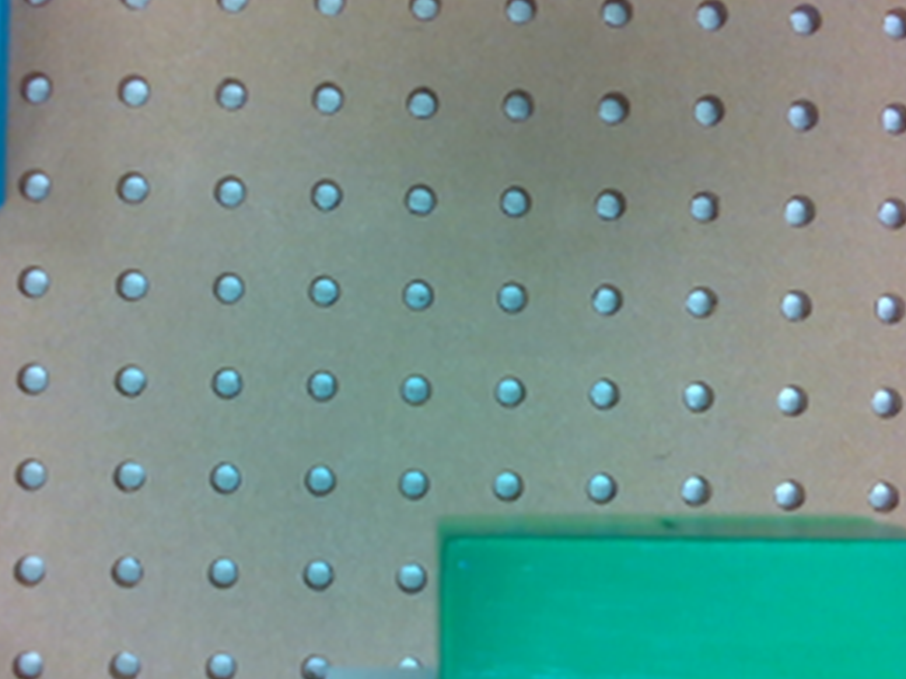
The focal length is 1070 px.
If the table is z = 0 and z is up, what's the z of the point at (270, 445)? 0 mm
